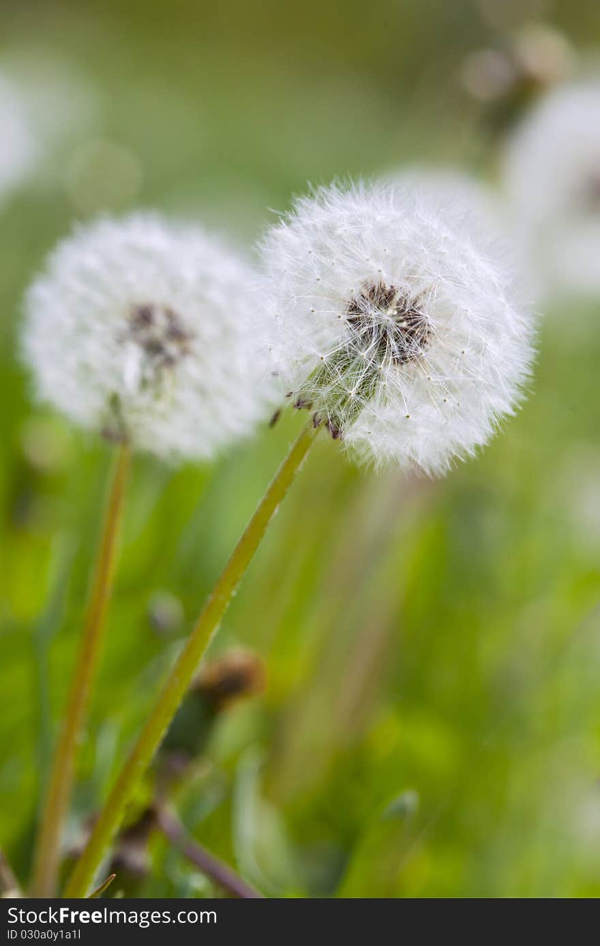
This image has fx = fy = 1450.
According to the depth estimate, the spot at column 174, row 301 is 26.2 cm from the camera.
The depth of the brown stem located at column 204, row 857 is 26.3 cm.
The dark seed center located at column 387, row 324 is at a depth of 21.6 cm.
